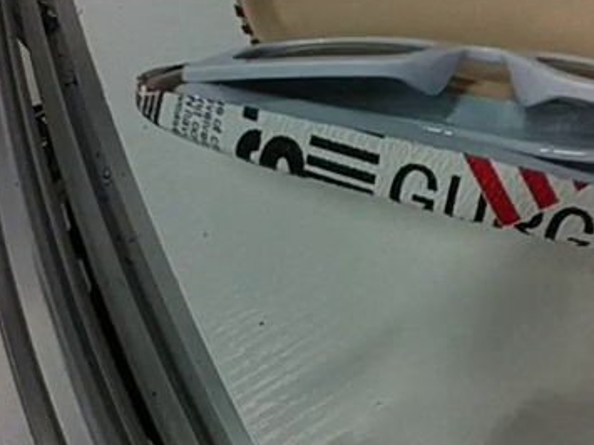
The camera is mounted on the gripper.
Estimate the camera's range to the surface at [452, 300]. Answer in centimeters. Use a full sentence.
The surface at [452, 300] appears at a camera distance of 14.1 cm.
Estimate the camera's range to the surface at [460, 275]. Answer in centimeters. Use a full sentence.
The surface at [460, 275] appears at a camera distance of 14.3 cm.
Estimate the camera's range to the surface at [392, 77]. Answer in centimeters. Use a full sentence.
The surface at [392, 77] appears at a camera distance of 12.8 cm.
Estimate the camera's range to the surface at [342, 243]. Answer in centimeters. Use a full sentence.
The surface at [342, 243] appears at a camera distance of 15.5 cm.
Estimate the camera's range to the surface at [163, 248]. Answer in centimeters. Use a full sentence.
The surface at [163, 248] appears at a camera distance of 16.8 cm.
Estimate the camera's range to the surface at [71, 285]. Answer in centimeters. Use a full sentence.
The surface at [71, 285] appears at a camera distance of 16.8 cm.
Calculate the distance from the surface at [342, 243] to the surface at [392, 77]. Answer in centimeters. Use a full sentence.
The distance of the surface at [342, 243] from the surface at [392, 77] is about 4.8 cm.
